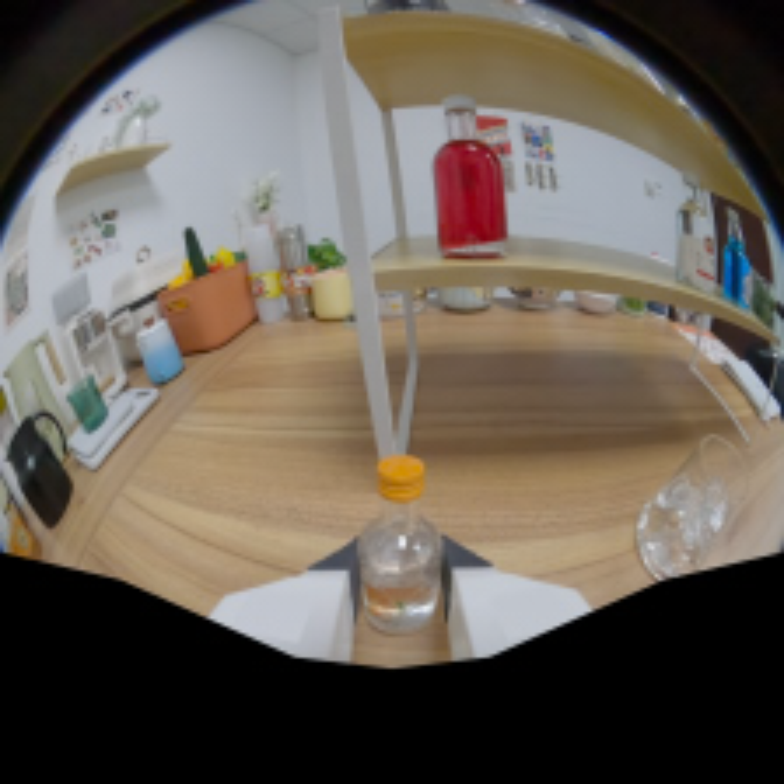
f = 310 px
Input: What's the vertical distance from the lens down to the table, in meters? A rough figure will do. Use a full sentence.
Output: The camera is 0.18 m above the table.
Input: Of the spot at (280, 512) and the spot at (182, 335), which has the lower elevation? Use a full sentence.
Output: The one that's lower is the spot at (280, 512).
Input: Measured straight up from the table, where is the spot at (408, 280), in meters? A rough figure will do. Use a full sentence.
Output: The spot at (408, 280) is 0.15 m above the table.
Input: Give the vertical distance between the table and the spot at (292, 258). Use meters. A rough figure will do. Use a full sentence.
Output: The spot at (292, 258) is 0.13 m above the table.
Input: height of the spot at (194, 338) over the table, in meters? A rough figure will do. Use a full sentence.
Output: The spot at (194, 338) is 0.04 m above the table.
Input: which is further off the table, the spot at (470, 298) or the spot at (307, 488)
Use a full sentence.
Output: The one that's higher is the spot at (470, 298).
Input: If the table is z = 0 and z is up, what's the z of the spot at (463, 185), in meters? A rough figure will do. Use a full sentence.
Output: The spot at (463, 185) is 0.20 m above the table.
